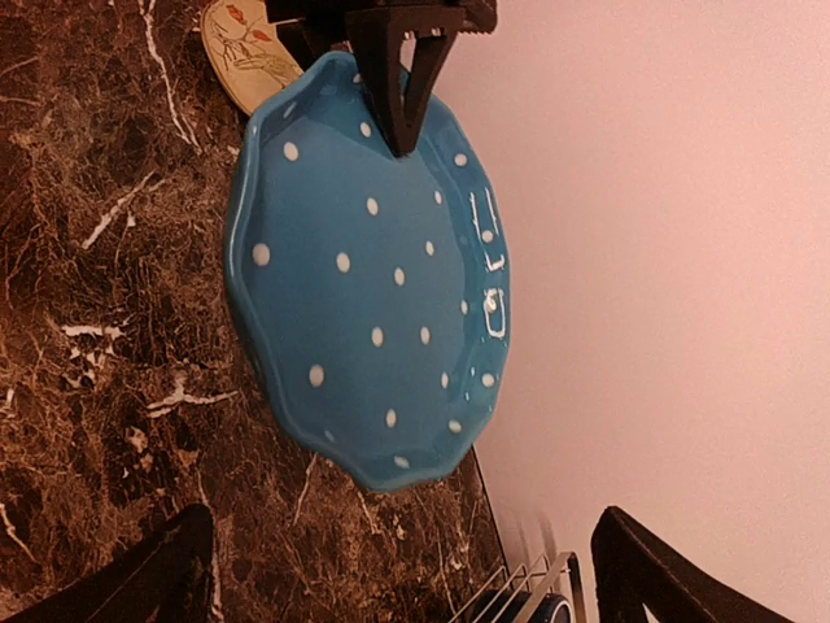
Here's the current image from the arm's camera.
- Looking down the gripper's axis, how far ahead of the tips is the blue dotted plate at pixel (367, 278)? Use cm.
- 11.5cm
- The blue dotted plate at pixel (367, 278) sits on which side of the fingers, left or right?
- left
